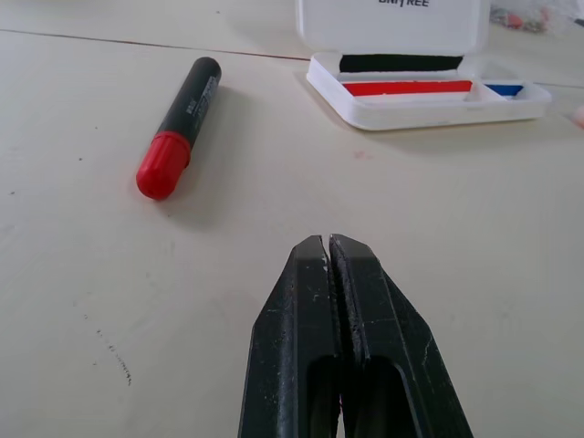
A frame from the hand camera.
Question: Given the surface at <362, 107> and the surface at <298, 94>, return the one farther from the camera.
Answer: The surface at <298, 94>

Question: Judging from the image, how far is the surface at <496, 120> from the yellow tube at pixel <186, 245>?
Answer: I can't tell, because I don't see any yellow tube.

Question: closest to cam between the surface at <345, 131> and the red marker?
Answer: The red marker

